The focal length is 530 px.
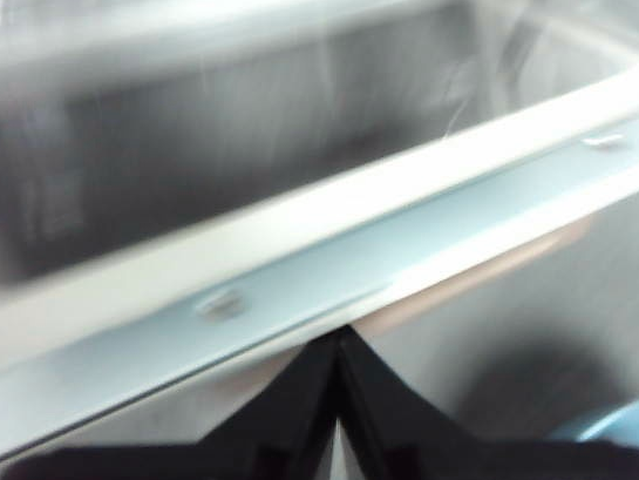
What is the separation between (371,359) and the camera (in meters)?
0.108

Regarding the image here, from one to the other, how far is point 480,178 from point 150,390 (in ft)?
0.327

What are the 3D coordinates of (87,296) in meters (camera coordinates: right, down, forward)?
(-0.052, 0.013, 0.123)

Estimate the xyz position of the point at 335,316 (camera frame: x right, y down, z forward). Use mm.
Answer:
(4, 18, 124)

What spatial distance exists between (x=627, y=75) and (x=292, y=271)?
0.142m

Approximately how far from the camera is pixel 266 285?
126 mm

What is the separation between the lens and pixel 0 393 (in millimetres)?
111

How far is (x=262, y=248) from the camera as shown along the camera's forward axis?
0.434 feet

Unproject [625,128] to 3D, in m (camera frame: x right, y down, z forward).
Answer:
(0.094, -0.034, 0.161)

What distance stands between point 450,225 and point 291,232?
41mm

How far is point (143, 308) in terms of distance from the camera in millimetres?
122

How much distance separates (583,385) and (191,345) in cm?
21.9

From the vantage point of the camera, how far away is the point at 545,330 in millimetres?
265

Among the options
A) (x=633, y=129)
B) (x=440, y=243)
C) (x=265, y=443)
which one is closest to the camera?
(x=265, y=443)

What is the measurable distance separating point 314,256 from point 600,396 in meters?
0.205

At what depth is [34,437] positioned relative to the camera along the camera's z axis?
0.107 metres

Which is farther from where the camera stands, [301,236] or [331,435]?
[301,236]

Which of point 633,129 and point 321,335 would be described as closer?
point 321,335

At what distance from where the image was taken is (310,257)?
13.1 centimetres

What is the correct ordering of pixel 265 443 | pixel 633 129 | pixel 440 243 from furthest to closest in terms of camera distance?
pixel 633 129
pixel 440 243
pixel 265 443

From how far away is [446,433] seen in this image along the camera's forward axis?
81mm

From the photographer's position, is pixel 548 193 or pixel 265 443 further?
pixel 548 193
